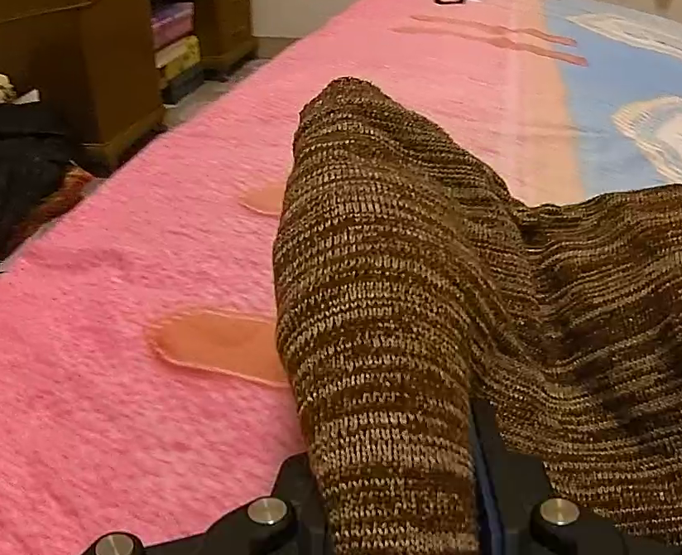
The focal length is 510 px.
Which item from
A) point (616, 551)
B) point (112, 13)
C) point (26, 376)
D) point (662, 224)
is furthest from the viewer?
point (112, 13)

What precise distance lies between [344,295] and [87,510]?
0.14 metres

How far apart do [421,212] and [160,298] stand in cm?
16.8

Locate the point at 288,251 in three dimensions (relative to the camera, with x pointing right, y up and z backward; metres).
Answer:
(-0.014, 0.007, -0.134)

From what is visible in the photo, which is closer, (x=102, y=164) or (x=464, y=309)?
(x=464, y=309)

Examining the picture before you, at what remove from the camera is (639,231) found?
156 millimetres

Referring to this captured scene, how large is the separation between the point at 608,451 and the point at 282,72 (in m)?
0.49

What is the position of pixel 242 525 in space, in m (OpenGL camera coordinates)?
(-0.018, -0.042, -0.079)

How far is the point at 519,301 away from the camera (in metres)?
0.16

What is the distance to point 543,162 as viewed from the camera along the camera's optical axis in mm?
365

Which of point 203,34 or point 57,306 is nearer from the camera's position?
point 57,306

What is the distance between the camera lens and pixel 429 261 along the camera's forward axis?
0.12 metres

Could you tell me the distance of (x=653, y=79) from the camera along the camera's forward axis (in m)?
0.57

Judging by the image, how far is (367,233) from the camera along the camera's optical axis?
12.6cm

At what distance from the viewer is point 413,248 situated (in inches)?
4.90

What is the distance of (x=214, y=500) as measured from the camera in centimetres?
17.2

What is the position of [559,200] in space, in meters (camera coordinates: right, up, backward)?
(0.149, 0.054, -0.326)

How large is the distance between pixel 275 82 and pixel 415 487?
471 mm

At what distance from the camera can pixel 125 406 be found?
0.675ft

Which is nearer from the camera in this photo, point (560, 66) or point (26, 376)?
point (26, 376)

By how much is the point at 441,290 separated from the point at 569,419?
2.36 inches

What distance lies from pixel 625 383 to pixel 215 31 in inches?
84.61

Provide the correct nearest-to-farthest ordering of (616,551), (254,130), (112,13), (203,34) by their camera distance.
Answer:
(616,551)
(254,130)
(112,13)
(203,34)
